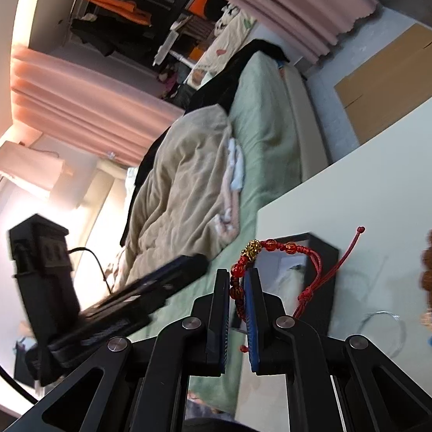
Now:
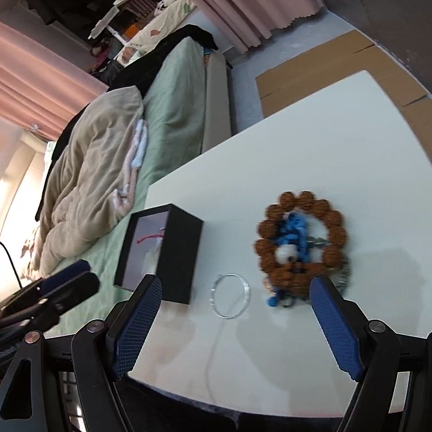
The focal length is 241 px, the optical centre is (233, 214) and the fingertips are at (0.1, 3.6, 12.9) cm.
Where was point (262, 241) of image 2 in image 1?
[429, 273]
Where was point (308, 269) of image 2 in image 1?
out of view
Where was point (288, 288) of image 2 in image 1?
out of view
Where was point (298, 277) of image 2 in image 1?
out of view
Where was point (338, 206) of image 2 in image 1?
out of view
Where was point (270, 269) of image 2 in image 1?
out of view
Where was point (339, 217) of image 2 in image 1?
out of view
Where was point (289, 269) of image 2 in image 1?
out of view
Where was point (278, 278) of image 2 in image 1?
out of view
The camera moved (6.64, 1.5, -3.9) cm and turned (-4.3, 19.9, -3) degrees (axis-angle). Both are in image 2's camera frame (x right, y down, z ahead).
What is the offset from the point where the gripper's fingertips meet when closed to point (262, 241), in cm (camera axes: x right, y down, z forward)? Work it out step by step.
Same point in image 1: (429, 273)
Lens distortion: too large to triangulate
Depth by eye ≈ 21.7 cm
Right of the camera = (x - centre x) * depth / focal length = (262 - 233) * 21.7 / 241 = 2.6 cm
Down from the camera = (y - centre y) * depth / focal length = (241 - 214) * 21.7 / 241 = 2.4 cm
From the fingertips = (right, down, depth) - fingertips = (2.6, 2.4, 21.7) - (0.1, 3.6, 12.9) = (2.5, -1.2, 8.8) cm
If I closed now, would that point be between the fingertips? no
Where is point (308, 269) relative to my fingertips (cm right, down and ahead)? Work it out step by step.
Same point in image 1: out of view, so can't triangulate
Depth by eye ≈ 18.7 cm
Right of the camera ≈ 6.1 cm
Down from the camera ≈ 4.5 cm
From the fingertips = (right, down, depth) - fingertips = (6.1, 4.5, 18.7) - (0.1, 3.6, 12.9) = (6.0, 0.9, 5.8) cm
If I closed now, would that point be between the fingertips? no
